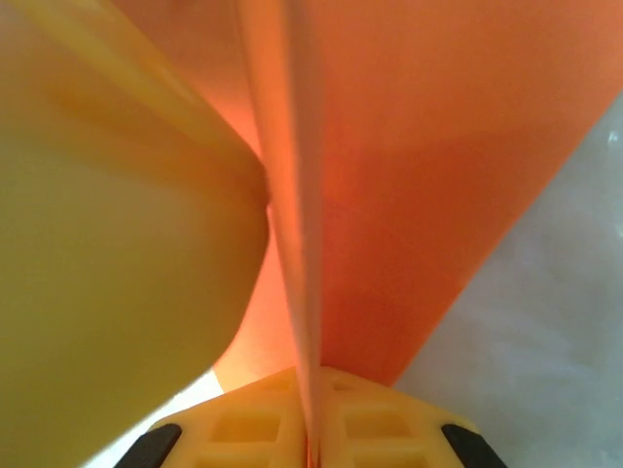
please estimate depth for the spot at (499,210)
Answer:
6.6 centimetres
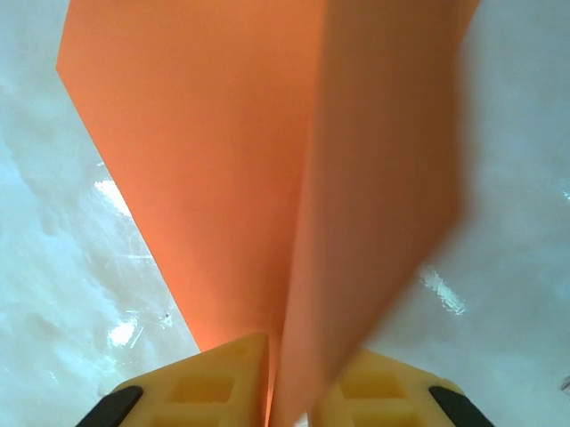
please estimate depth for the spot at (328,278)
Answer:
9.9 centimetres
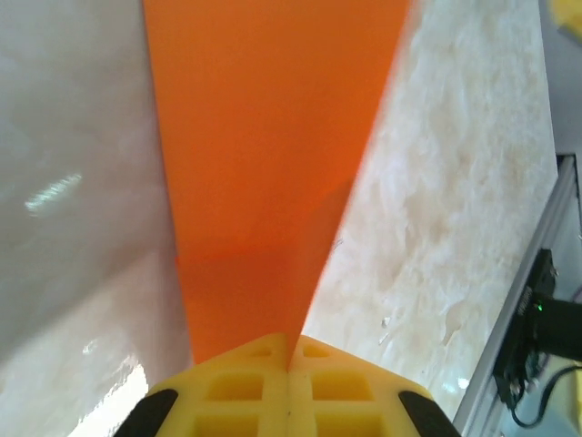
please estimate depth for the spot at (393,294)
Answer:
22.5 centimetres
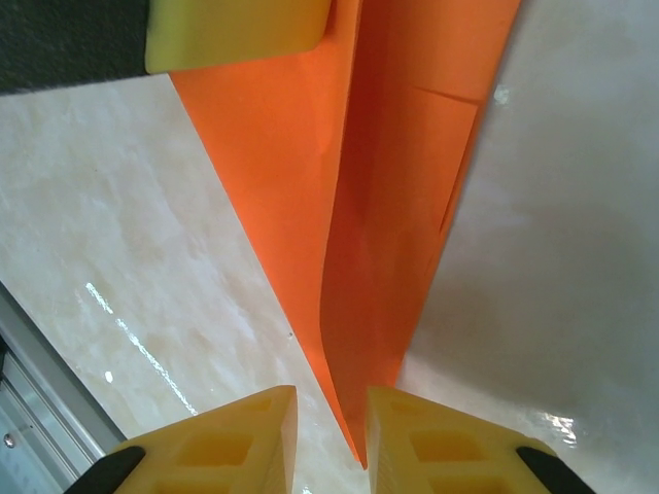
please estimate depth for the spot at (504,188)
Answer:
8.4 centimetres
